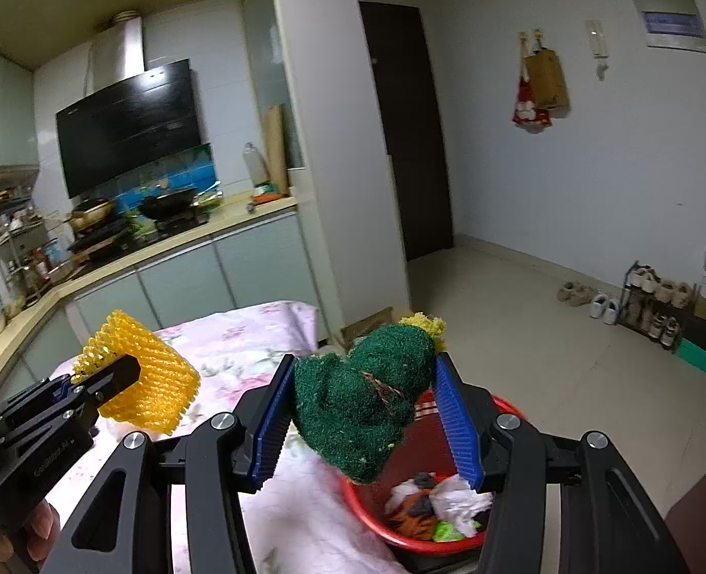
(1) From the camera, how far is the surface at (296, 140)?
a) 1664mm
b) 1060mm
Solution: b) 1060mm
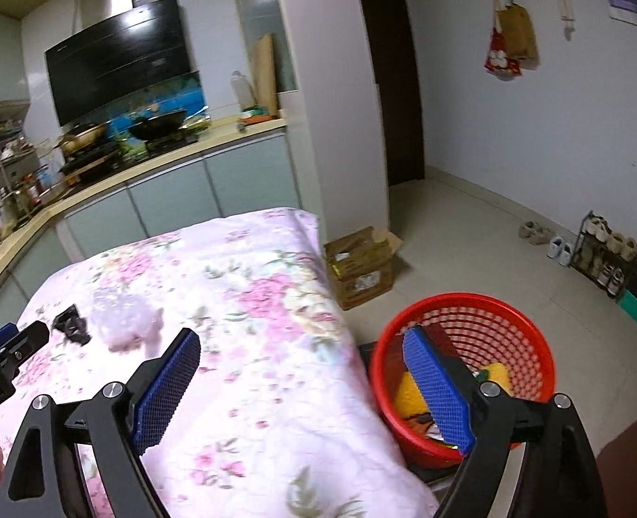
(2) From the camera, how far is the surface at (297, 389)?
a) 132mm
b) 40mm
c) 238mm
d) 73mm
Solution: c) 238mm
